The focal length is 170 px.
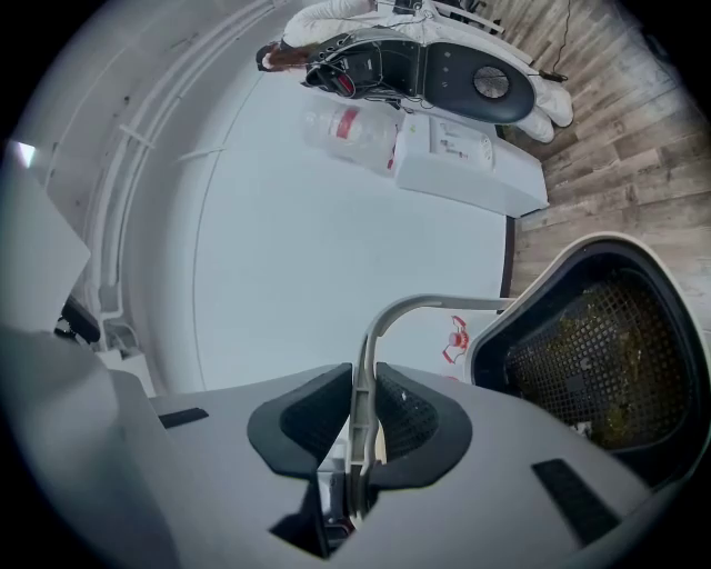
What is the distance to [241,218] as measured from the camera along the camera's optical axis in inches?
33.38

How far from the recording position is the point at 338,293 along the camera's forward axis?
34.15 inches

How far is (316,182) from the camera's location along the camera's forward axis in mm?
828

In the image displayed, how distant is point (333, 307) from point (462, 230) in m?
0.823

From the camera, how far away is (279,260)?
2.832ft

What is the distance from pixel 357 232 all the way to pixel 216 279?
0.932m

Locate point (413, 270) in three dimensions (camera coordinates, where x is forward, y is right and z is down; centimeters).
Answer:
(85.1, 27.9, -6.3)

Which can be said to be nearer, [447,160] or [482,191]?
[447,160]

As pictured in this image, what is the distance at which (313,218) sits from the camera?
2.765 ft

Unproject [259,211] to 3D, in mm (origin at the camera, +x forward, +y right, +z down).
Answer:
(844, -579, -410)

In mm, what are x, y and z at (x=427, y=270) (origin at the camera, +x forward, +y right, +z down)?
(849, 352, -64)

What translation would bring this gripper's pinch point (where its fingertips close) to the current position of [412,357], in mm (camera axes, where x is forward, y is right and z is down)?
(738, 291, 350)

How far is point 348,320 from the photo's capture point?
875 millimetres

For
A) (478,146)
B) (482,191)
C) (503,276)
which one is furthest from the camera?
(503,276)

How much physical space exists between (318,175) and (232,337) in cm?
111.8

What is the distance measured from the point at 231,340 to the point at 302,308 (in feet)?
1.891

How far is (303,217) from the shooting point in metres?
0.843

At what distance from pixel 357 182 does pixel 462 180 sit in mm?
525

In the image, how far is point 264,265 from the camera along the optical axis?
867 millimetres

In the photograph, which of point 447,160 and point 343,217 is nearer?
point 447,160

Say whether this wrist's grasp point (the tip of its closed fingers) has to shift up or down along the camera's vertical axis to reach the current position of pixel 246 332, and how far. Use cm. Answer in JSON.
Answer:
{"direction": "down", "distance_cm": 25.6}

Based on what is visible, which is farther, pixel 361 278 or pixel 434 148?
pixel 361 278

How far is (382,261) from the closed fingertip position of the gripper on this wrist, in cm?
77.2

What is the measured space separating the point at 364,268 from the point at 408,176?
50.2 cm

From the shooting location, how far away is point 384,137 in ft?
1.957

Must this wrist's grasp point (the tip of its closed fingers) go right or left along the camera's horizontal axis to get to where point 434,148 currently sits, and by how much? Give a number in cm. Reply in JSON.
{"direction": "right", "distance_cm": 30.6}

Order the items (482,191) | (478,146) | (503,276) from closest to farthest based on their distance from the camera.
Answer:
(478,146) < (482,191) < (503,276)
